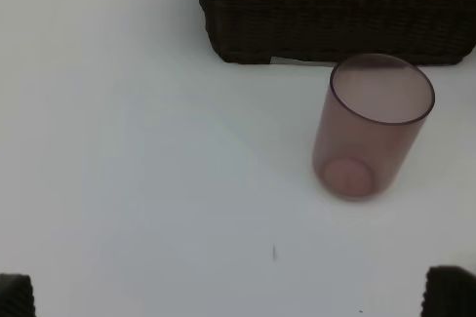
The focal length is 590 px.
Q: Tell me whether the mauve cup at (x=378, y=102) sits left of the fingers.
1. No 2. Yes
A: 1.
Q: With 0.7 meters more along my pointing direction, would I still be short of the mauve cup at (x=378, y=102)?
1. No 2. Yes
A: 1.
